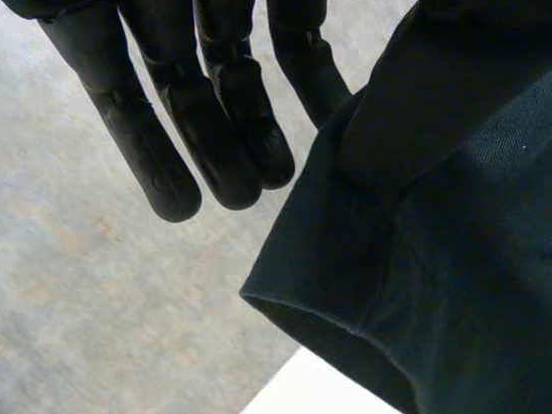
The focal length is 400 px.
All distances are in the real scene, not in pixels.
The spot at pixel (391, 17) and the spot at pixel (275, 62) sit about 28 centimetres from each other.
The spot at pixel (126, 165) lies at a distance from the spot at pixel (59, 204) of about 12 centimetres.
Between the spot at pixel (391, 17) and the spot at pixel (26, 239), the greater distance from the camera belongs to the spot at pixel (391, 17).
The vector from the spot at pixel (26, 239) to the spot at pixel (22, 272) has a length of 5 centimetres.
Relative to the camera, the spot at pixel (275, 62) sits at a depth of 76 centimetres.
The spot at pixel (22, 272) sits 64 centimetres from the camera.
